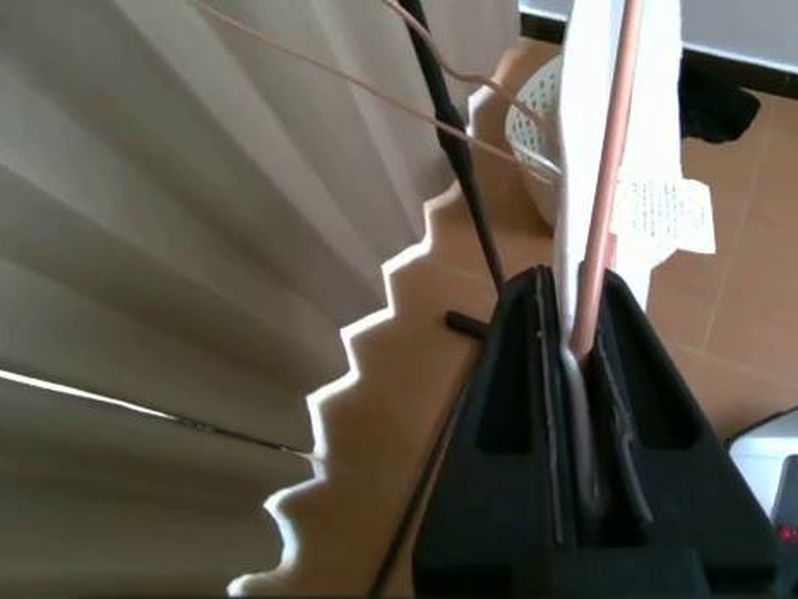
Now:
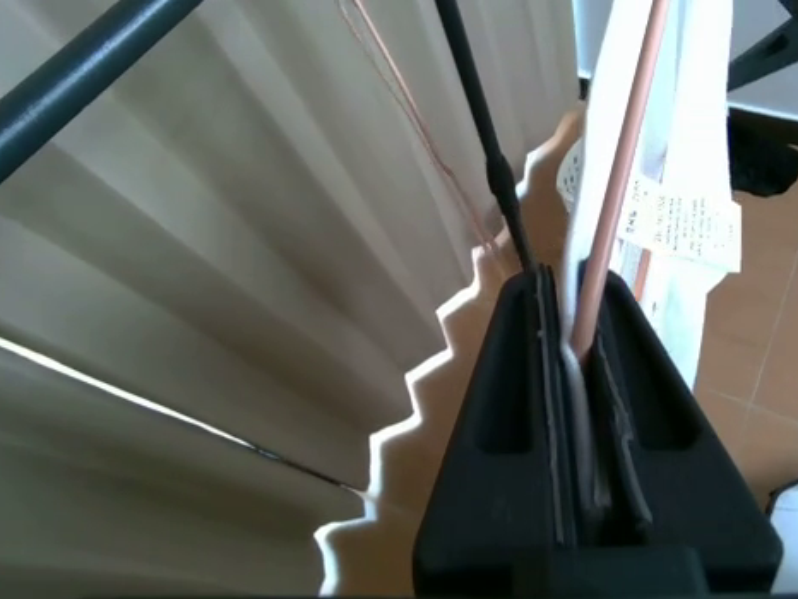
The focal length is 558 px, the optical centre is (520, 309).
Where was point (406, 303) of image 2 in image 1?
[348, 261]
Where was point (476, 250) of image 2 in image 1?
[428, 205]
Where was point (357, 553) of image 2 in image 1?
[311, 517]
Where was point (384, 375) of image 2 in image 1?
[321, 336]
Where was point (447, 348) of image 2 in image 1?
[389, 306]
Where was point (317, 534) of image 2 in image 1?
[268, 504]
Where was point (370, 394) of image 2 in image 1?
[307, 356]
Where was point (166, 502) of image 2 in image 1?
[91, 491]
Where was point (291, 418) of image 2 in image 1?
[229, 389]
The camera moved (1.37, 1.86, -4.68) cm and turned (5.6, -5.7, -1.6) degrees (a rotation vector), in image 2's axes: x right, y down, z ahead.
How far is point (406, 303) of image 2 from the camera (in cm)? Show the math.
Same point in image 1: (348, 261)
Lens distortion: small
Corrected for the turn = (348, 261) rotated by (-5.6, 5.7, 1.6) degrees = (408, 312)
Disparity in y = 312 - 303 = 9 px, too small to triangulate
Depth by eye ~ 120.5 cm
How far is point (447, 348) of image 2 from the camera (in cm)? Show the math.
Same point in image 1: (389, 306)
Lens distortion: small
Corrected for the turn = (389, 306) rotated by (-5.6, 5.7, 1.6) degrees = (445, 357)
Disparity in y = 357 - 348 = 9 px, too small to triangulate
Depth by eye ~ 145.5 cm
